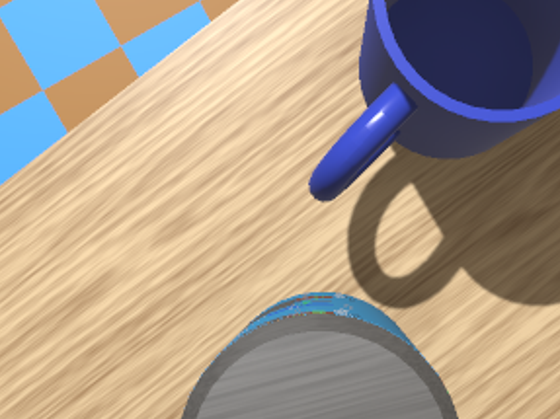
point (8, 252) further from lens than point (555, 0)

yes

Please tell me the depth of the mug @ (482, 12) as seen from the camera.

roughly 33.0 centimeters

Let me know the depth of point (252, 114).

roughly 33.7 centimeters

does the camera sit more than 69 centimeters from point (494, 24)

no

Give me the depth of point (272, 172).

roughly 33.6 centimeters

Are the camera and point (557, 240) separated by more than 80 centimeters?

no

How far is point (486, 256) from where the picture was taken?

roughly 33.1 centimeters

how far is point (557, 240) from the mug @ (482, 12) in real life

roughly 8.7 centimeters

